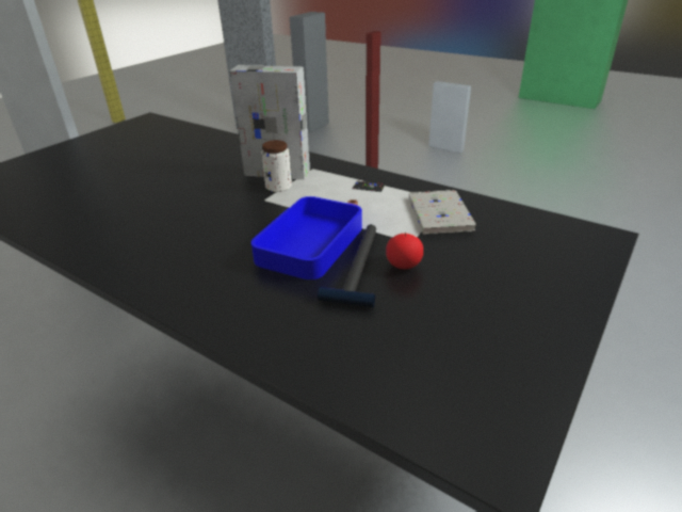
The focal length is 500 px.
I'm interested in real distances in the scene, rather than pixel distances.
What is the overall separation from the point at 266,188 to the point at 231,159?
27.1 cm

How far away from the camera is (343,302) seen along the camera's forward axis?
964 mm

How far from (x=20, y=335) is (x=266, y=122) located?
1.278m

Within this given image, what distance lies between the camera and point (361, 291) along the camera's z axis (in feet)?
3.304

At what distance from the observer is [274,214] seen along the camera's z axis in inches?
50.47

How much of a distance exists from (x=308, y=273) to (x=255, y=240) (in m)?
0.148

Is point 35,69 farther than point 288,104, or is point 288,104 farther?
point 35,69

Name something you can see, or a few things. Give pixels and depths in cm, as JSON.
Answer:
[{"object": "box", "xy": [271, 115], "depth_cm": 136.1}, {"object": "book", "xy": [440, 212], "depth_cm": 123.3}, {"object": "jar", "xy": [276, 165], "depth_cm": 133.9}, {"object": "tray", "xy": [307, 237], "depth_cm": 117.9}]

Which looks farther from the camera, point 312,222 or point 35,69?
point 35,69

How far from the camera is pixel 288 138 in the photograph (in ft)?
4.549

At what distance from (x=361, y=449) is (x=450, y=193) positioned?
0.756 metres

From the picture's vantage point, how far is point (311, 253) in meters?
1.121

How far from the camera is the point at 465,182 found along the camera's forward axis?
281.7 centimetres

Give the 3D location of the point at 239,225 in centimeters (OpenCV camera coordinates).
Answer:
(-25.4, -7.6, 124.1)

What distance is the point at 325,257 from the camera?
104.6 centimetres

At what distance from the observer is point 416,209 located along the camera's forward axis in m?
1.250

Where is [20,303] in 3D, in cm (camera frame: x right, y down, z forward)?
(-129.1, 19.1, 200.7)

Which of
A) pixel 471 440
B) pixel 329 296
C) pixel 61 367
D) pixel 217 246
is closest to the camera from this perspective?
pixel 471 440
